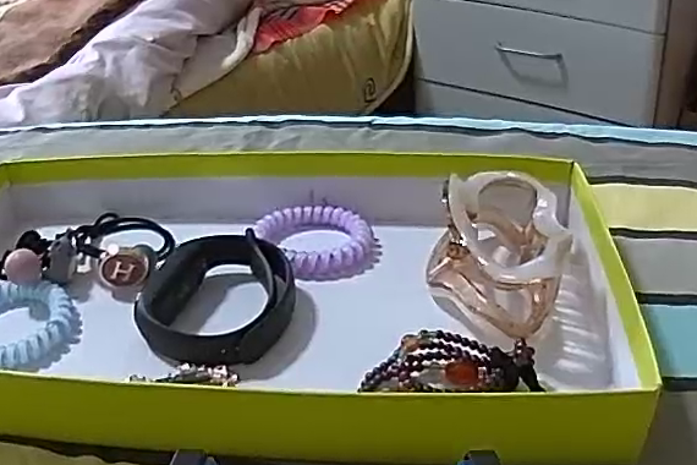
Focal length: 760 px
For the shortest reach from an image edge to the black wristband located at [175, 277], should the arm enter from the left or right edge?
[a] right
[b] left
[b]
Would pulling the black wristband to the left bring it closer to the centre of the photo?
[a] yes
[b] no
[b]
